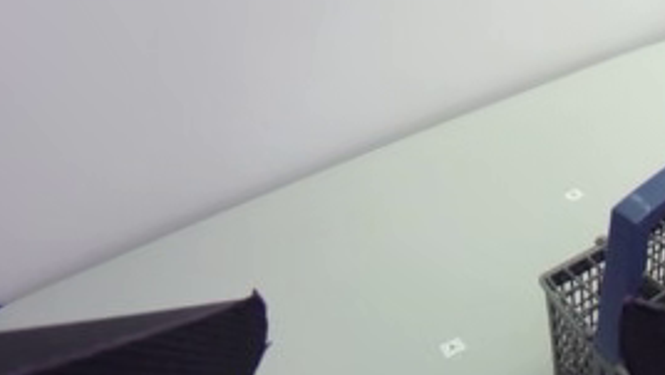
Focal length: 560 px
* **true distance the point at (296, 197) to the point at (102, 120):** 272 millimeters
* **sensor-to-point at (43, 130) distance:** 655 millimeters
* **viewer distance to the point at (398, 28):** 733 millimeters
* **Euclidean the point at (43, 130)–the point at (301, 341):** 429 millimeters
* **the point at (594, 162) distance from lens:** 602 millimeters
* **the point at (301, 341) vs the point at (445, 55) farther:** the point at (445, 55)
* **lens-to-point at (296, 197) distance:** 729 millimeters
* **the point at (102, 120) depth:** 675 millimeters
